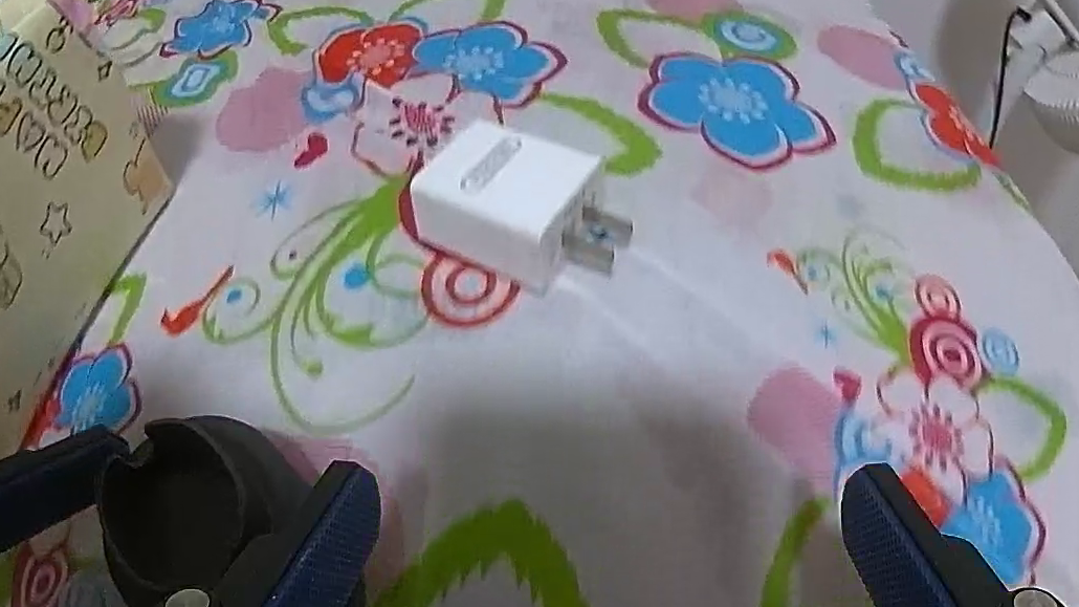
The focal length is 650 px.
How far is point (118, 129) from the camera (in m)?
0.17
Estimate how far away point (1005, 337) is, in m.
0.19
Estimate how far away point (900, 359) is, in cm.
18.0
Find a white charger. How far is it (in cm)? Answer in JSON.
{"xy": [506, 199], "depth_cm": 17.6}
